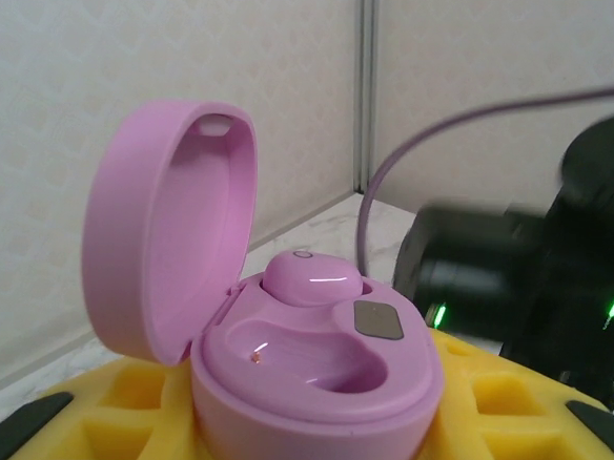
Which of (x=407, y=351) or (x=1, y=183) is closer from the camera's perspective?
(x=407, y=351)

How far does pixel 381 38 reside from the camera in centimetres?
80.3

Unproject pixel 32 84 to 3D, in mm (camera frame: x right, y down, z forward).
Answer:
(-302, -160, 449)

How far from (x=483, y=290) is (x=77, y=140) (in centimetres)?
49.7

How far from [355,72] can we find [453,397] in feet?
2.800

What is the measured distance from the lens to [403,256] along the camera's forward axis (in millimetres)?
232

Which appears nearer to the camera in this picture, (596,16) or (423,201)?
(596,16)

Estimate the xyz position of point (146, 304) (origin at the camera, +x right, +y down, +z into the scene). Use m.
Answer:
(-0.019, 0.009, 0.049)

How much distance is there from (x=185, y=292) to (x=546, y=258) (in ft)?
0.552

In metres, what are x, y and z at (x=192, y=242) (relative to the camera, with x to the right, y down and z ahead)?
(-0.023, 0.002, 0.082)

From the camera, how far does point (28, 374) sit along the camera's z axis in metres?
0.530

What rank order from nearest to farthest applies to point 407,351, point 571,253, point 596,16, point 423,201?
point 407,351, point 571,253, point 596,16, point 423,201

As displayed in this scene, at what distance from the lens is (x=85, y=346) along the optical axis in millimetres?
564

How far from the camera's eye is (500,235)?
19.5cm

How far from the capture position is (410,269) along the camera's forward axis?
21.3cm

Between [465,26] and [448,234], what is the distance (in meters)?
0.636

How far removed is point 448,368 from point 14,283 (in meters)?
0.590

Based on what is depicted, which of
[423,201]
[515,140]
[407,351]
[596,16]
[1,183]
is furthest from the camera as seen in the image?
[423,201]

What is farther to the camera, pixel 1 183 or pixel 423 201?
pixel 423 201

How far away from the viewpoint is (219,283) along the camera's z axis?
0.291 ft

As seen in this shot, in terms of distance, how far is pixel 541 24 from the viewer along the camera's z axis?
0.605m

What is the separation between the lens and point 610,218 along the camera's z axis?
172 mm

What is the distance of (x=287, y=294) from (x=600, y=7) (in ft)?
2.297
